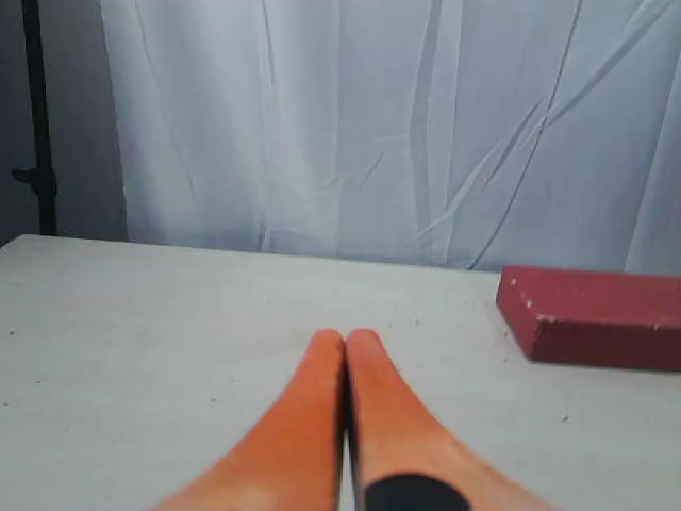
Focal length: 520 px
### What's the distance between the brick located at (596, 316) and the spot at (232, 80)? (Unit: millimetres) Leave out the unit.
509

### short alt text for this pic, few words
Red block on a white table

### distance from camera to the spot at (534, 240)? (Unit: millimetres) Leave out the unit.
765

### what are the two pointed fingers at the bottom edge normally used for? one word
Gripping

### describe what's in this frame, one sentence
A dark red block sits at the right of a whitish tabletop in front of a hanging pale sheet, with a black pole at the left and orange gripper fingers in the foreground.

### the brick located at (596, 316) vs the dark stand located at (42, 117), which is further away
dark stand

